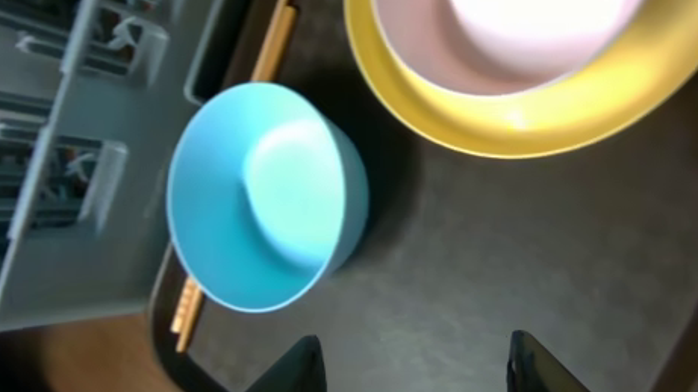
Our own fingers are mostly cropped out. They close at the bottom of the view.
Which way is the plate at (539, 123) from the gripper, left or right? right
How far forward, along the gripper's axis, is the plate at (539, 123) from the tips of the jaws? 15.7 cm
